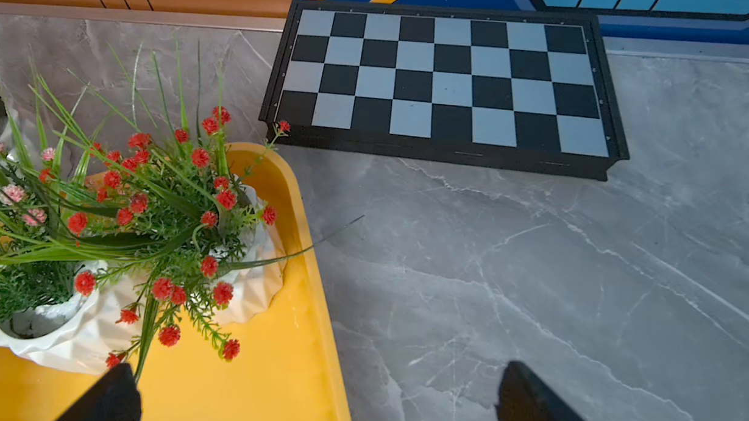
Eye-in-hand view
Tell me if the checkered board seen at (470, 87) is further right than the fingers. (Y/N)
Y
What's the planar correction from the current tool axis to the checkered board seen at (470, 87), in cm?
14.0 cm to the right / 3.3 cm down
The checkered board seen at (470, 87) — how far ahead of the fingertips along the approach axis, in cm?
30.7 cm
